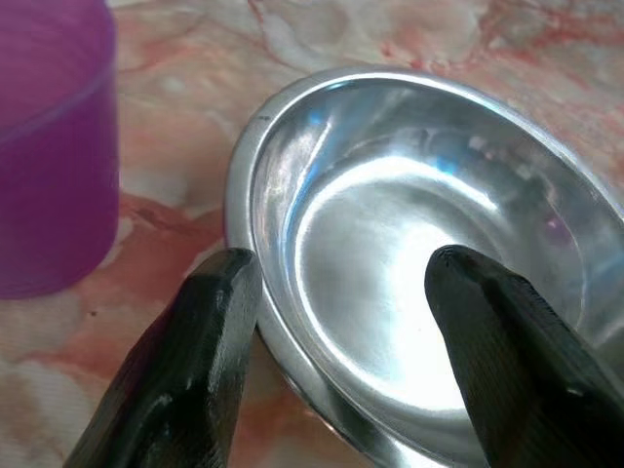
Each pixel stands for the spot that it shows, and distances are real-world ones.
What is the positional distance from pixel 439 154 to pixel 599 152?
16.8cm

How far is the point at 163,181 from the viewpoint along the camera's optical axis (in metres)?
0.164

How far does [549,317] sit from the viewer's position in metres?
0.067

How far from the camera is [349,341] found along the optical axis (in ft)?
0.488

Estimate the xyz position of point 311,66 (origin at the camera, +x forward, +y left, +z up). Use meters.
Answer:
(0.240, 0.003, 0.104)

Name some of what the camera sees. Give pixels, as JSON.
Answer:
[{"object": "translucent purple plastic cup", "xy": [49, 146]}]

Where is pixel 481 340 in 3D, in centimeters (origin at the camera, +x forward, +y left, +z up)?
(7.6, -3.2, -2.0)

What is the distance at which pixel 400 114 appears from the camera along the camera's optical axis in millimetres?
185

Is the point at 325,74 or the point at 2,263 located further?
the point at 325,74

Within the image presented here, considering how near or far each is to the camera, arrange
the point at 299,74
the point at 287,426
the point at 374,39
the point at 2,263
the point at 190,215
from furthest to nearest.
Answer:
1. the point at 374,39
2. the point at 299,74
3. the point at 190,215
4. the point at 287,426
5. the point at 2,263

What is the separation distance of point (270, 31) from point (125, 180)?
0.151m

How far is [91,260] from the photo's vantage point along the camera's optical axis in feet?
0.453

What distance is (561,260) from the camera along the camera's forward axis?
18.5cm

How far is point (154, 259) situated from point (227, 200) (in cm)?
4.6

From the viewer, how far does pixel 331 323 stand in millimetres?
148

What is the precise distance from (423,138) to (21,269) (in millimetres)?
170

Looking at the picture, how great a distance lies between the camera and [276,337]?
10.3 centimetres

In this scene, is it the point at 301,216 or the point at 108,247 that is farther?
the point at 301,216
